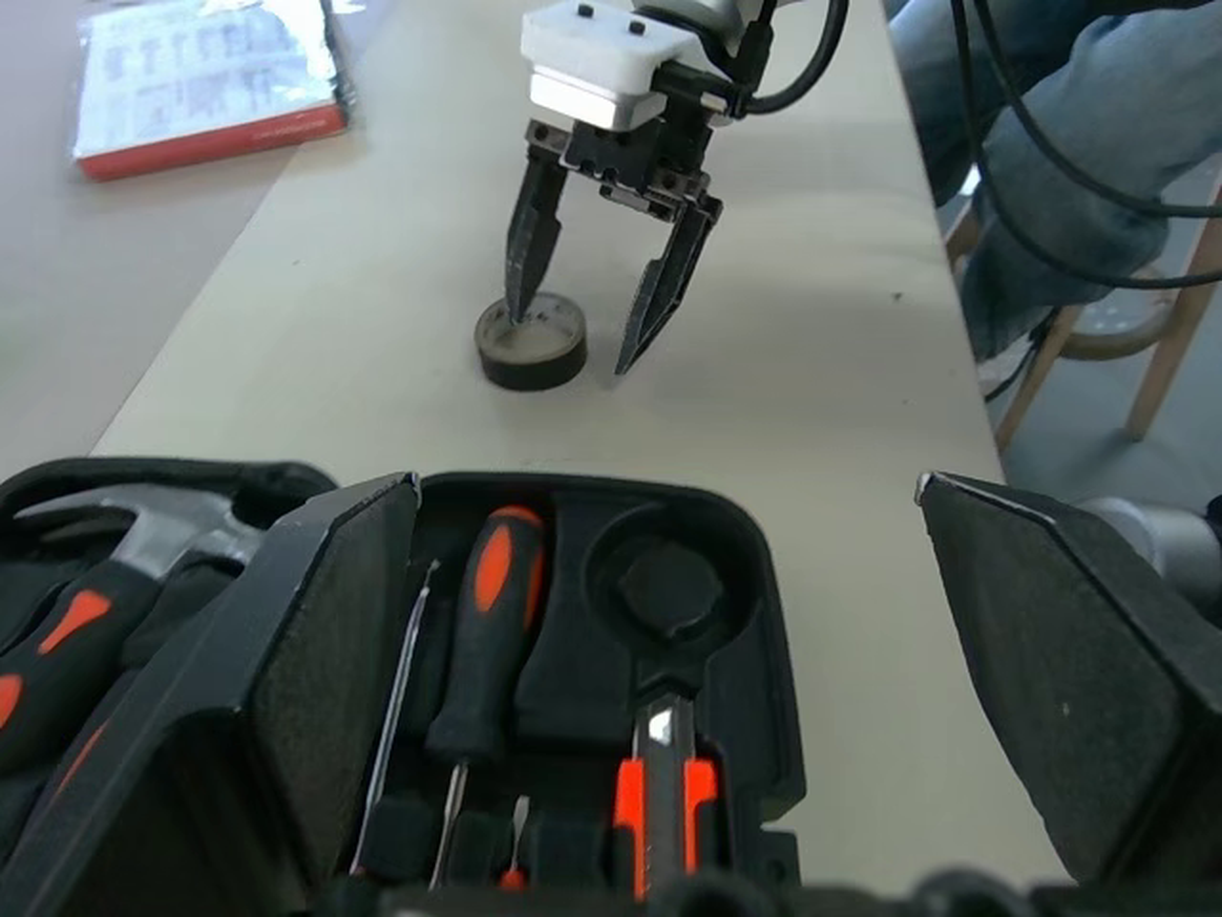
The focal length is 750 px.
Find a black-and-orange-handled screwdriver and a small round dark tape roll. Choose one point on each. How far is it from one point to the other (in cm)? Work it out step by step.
Black-and-orange-handled screwdriver: at (663, 784), depth ≈ 19.7 cm
Small round dark tape roll: at (537, 354), depth ≈ 30.0 cm
Offset across the image ≈ 13.5 cm
Depth offset = 30.0 - 19.7 = 10.3 cm
Distance = √(offset across the image² + depth offset²) = √(13.5² + 10.3²) = 17.0 cm
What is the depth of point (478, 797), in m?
0.200
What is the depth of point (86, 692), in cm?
20.6
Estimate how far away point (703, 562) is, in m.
0.243
